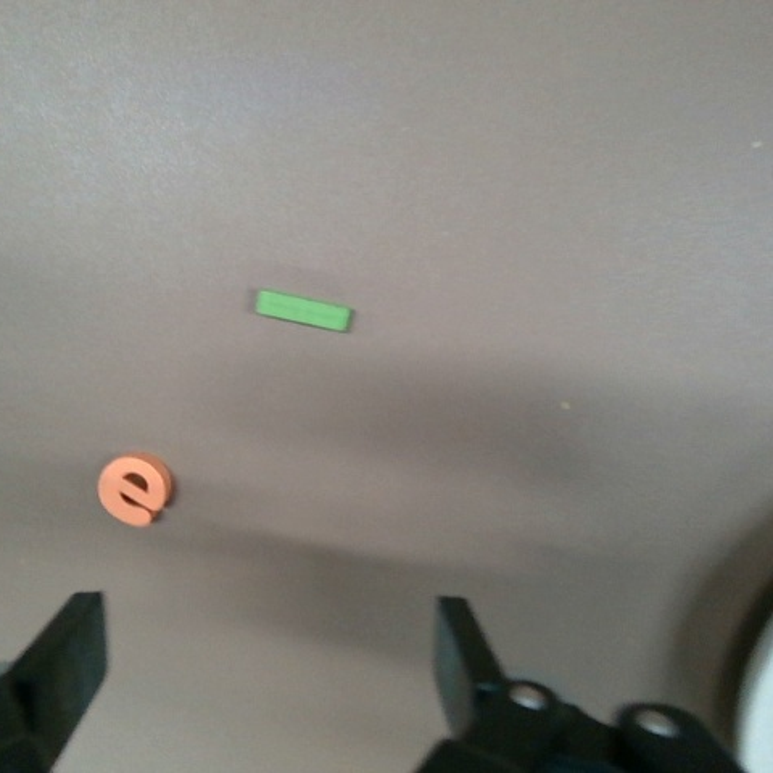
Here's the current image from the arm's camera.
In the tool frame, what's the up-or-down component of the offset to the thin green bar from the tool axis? 0.08 meters up
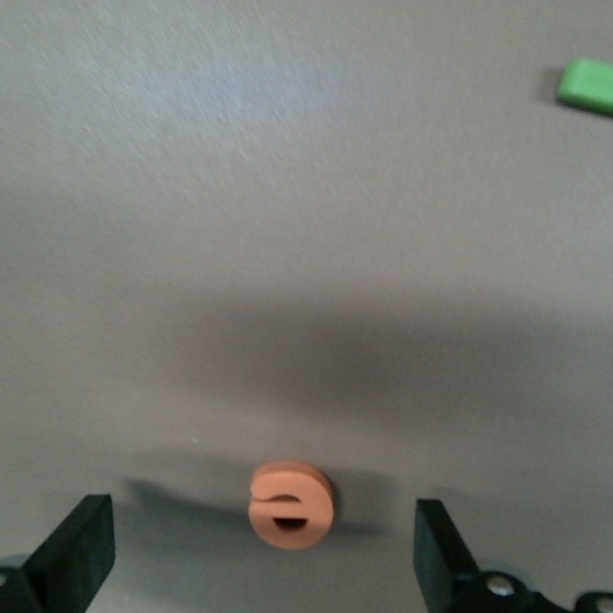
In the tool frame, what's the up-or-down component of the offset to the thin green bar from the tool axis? 0.12 meters up
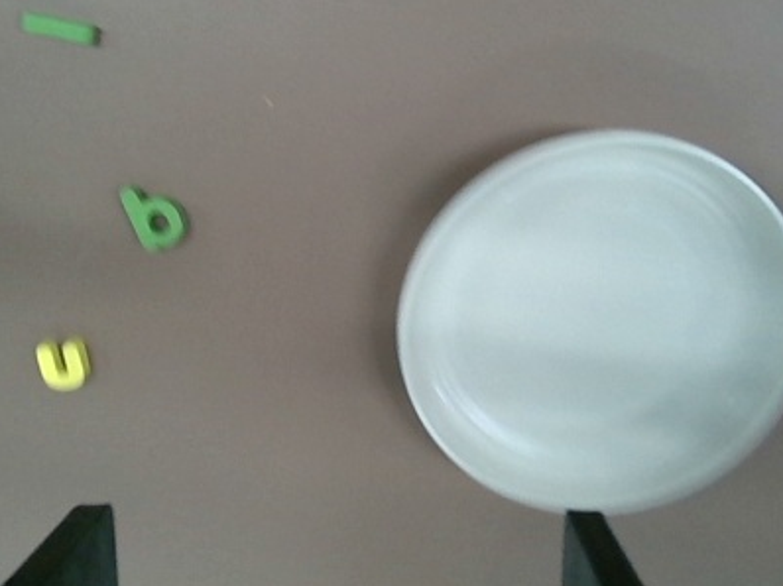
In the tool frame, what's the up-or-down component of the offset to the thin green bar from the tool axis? 0.14 meters up
